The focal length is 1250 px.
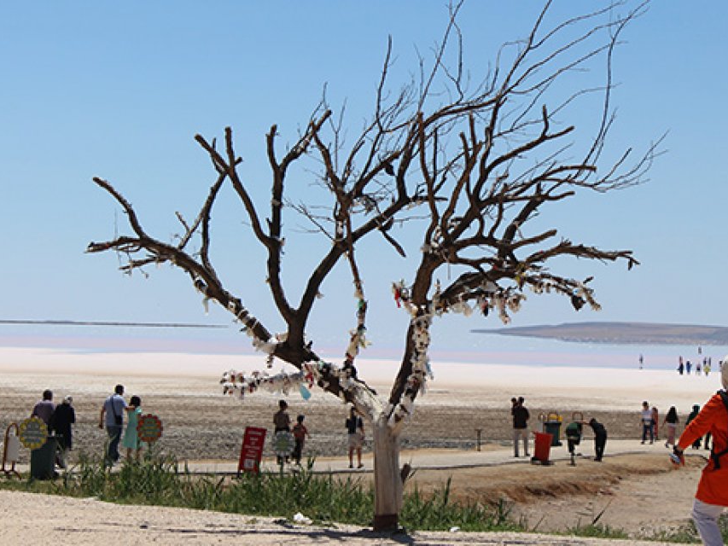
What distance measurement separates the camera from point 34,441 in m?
20.0

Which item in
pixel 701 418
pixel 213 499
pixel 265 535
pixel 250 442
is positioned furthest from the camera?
pixel 250 442

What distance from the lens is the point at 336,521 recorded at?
1539 centimetres

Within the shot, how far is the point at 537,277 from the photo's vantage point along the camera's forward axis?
13279 mm

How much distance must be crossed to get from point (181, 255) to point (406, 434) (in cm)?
2406

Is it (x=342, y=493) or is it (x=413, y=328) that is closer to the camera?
(x=413, y=328)

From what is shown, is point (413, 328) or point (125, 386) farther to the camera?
point (125, 386)

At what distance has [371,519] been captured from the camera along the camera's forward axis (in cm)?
1529

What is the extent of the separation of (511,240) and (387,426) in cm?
240

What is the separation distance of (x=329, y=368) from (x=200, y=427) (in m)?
24.7

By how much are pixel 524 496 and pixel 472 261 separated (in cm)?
1273

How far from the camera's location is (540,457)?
94.7 ft

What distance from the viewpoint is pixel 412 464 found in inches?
1056

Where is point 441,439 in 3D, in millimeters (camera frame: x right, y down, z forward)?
(2284, 4906, 36748)

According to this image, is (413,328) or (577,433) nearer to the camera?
(413,328)

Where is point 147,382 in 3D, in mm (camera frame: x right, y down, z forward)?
(-11297, 5714, 65137)

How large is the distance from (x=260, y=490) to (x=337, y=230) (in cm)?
457

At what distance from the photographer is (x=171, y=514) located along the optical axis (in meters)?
14.4

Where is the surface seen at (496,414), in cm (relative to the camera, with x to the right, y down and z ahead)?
(516, 551, 4878)

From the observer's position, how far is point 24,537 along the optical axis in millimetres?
11816

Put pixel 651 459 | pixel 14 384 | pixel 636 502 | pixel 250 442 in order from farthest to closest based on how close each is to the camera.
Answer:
pixel 14 384 → pixel 651 459 → pixel 636 502 → pixel 250 442

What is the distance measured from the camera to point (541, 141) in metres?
13.3

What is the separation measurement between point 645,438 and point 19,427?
74.3 feet
